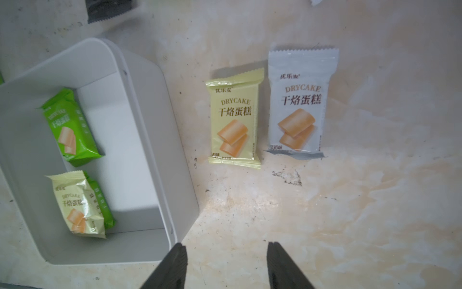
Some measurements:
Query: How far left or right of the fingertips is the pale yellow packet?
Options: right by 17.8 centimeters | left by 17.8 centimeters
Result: left by 17.8 centimeters
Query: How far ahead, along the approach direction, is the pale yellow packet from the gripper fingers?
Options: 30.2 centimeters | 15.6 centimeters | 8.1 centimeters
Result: 8.1 centimeters
